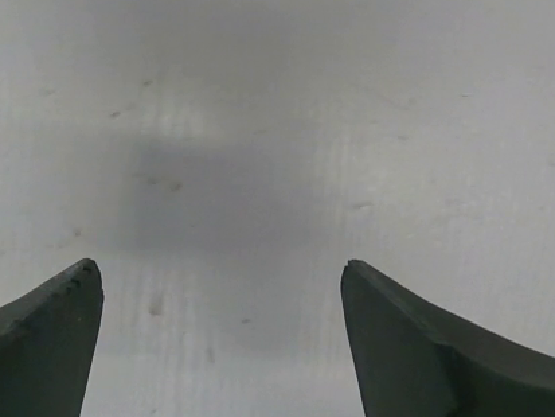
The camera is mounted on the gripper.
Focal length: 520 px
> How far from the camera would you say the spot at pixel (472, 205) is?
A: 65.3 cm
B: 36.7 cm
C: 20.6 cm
C
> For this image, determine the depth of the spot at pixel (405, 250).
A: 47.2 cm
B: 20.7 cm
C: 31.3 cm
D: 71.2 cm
B
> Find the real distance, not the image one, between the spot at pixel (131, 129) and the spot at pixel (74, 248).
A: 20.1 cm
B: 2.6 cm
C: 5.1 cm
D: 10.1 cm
C
